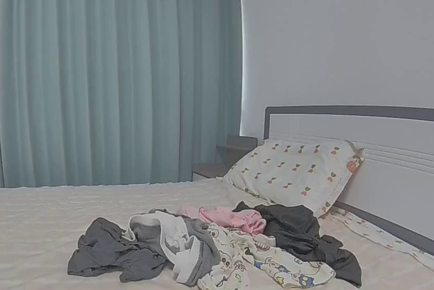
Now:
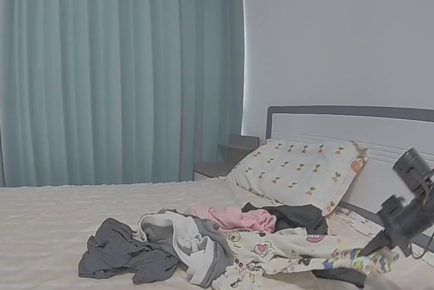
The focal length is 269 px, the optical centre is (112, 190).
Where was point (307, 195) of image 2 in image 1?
[302, 195]
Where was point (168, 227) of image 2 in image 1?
[156, 226]
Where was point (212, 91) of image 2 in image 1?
[210, 92]
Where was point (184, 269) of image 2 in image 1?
[170, 268]
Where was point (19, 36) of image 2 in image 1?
[18, 39]
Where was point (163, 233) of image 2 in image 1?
[151, 232]
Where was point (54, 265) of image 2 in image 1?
[44, 263]
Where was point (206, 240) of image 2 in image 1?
[193, 240]
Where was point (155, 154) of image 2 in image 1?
[154, 155]
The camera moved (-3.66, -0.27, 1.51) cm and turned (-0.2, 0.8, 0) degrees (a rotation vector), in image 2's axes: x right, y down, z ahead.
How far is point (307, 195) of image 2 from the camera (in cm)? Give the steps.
In image 1: (302, 195)
Lens distortion: too large to triangulate
Depth ~ 93.1 cm
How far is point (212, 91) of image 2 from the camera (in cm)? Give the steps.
In image 1: (210, 92)
Lens distortion: too large to triangulate
Depth ~ 177.5 cm
